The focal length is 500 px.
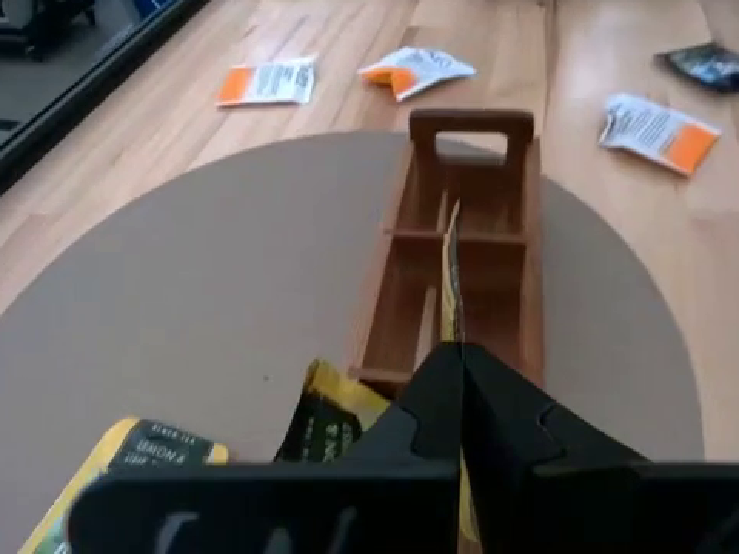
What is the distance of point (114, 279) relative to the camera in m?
0.32

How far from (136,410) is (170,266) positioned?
0.10 metres

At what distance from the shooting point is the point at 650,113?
34.1cm

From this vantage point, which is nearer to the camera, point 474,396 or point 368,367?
point 474,396

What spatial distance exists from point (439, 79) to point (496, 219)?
173mm

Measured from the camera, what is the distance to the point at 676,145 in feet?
1.05

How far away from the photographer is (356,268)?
0.30 metres

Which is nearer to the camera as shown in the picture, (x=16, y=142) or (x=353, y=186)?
(x=353, y=186)

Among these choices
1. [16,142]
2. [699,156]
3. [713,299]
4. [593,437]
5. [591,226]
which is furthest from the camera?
[16,142]

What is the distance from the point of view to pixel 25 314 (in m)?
0.31

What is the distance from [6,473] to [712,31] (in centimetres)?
59.8

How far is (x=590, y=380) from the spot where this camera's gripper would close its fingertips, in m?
0.15

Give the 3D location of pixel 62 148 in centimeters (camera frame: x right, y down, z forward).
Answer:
(-24.9, -10.5, 42.9)

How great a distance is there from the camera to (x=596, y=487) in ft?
0.13

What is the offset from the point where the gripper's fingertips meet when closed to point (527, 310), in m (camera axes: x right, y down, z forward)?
(0.047, -0.006, 0.098)

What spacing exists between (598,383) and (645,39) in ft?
1.18

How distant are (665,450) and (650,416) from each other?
0.02m

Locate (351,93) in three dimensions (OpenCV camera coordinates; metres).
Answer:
(-0.014, -0.156, 0.426)

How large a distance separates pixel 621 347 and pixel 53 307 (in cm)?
32.2

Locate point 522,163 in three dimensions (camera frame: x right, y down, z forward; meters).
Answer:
(0.086, -0.063, 0.273)

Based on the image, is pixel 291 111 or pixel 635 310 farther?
pixel 291 111

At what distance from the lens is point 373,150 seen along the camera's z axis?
36.9 centimetres

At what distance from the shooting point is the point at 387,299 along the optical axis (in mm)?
230

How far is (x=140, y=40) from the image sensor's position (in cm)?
51.1

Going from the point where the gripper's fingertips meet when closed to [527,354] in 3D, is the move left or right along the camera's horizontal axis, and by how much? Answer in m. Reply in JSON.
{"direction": "right", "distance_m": 0.043}

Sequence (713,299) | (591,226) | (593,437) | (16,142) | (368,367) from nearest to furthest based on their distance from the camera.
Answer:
(593,437) → (368,367) → (713,299) → (591,226) → (16,142)

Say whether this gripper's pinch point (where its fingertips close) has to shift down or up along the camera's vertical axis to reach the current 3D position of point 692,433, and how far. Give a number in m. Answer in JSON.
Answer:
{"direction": "down", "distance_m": 0.049}
